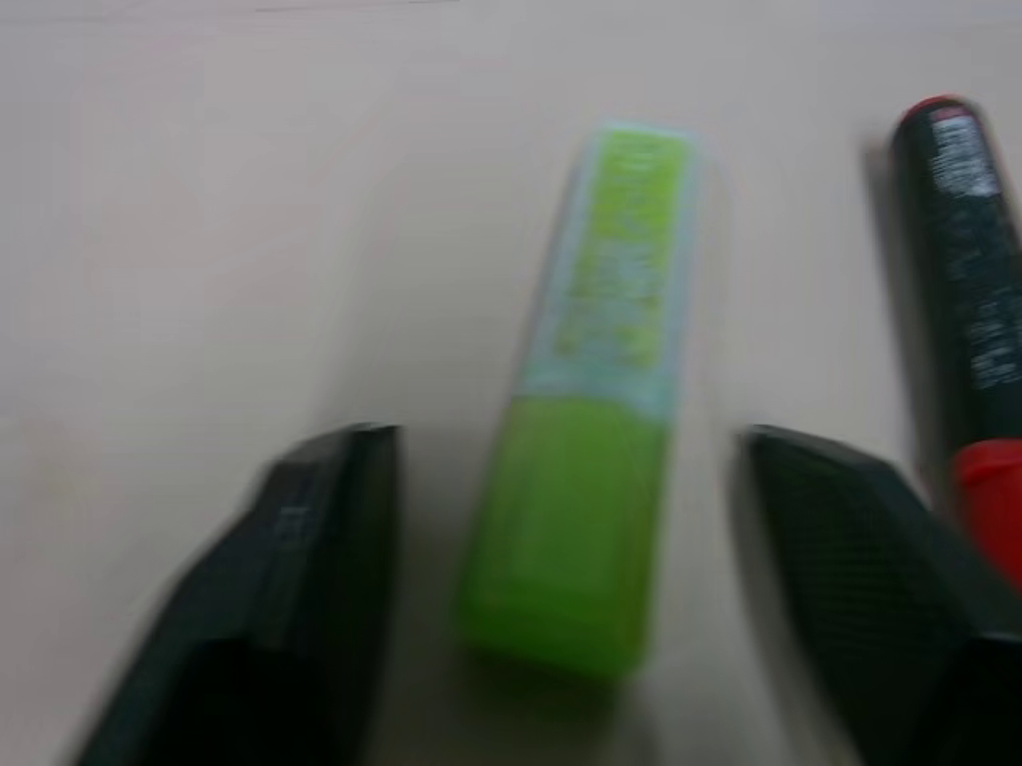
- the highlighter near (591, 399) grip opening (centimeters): 2
